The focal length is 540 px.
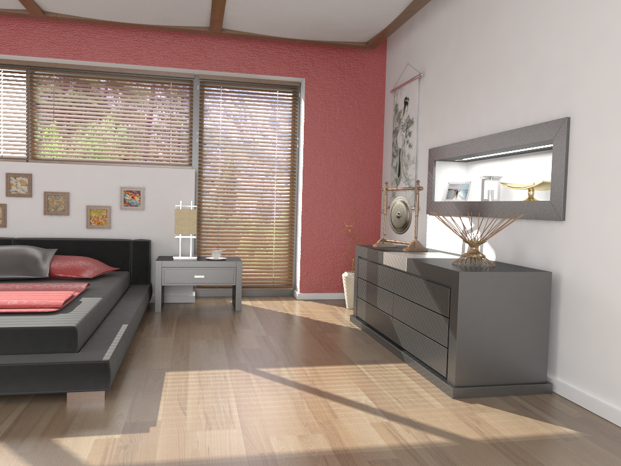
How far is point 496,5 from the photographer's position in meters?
3.32

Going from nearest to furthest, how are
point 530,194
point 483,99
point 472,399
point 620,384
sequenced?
point 620,384 < point 472,399 < point 530,194 < point 483,99

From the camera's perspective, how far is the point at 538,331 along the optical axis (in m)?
2.66

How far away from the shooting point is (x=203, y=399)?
2465 mm

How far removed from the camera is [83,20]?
14.4ft

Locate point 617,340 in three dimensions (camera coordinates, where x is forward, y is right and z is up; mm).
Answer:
(2329, 1328, -466)

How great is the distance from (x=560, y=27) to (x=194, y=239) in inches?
140

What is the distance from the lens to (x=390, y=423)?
88.4 inches

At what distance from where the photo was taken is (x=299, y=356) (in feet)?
10.5

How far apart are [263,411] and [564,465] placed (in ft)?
3.91

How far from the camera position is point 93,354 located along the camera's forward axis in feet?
8.13

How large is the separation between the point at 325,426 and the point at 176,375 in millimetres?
963

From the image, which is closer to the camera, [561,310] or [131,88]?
[561,310]

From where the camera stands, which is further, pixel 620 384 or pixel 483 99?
pixel 483 99

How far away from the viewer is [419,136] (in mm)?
4427

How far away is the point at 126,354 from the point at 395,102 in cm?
318

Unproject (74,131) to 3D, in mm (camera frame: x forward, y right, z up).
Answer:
(4839, -2125, 909)

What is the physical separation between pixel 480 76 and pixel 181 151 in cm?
281

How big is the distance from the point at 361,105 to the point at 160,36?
1949mm

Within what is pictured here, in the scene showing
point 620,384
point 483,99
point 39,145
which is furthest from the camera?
point 39,145

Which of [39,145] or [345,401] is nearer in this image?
[345,401]

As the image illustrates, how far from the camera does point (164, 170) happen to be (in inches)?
187

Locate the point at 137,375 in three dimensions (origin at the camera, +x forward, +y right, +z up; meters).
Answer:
(2.77, -0.89, -0.74)
